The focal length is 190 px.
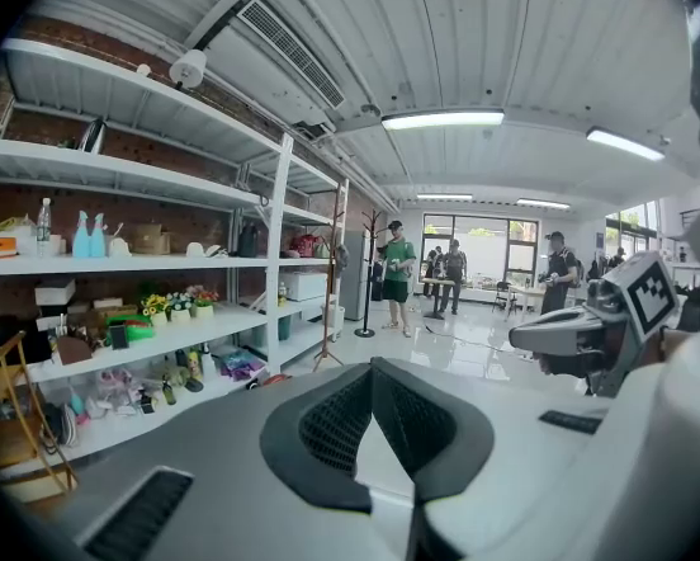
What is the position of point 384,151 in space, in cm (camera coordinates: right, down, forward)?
(55.2, -215.3, 277.7)

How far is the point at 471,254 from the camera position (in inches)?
194.96

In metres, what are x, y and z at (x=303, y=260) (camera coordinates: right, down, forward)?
(-0.410, -0.172, 1.676)

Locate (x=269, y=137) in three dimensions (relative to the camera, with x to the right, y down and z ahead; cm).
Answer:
(-90.9, -153.4, 172.1)

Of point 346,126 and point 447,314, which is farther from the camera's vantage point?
point 447,314

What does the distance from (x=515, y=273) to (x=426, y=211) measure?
3315mm

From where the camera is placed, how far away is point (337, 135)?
6.926 feet

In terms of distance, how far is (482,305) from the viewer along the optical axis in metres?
4.636

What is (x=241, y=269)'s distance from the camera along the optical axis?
1.802 metres

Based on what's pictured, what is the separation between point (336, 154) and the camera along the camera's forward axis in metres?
2.430

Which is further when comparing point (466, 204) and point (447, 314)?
point (466, 204)

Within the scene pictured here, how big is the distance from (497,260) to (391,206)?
354.2 cm

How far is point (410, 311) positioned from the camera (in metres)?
3.890

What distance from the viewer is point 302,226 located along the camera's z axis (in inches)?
96.45

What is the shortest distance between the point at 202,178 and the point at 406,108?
7.298ft

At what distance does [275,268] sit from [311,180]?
42.42 inches

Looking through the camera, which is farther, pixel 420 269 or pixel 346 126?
pixel 420 269

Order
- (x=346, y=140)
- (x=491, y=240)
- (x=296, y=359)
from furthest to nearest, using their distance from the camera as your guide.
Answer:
1. (x=491, y=240)
2. (x=346, y=140)
3. (x=296, y=359)

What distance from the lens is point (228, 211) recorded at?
1.523 m

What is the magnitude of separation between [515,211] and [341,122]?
534.8 cm

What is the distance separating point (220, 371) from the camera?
1248 mm

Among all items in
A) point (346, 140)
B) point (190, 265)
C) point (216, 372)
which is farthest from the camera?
point (346, 140)

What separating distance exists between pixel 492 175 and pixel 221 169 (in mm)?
4280
